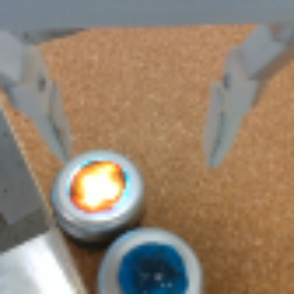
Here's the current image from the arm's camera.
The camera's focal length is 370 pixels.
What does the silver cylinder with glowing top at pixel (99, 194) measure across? 62 millimetres.
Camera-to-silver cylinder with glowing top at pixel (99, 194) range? 260 millimetres.
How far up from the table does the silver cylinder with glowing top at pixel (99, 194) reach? 43 millimetres.
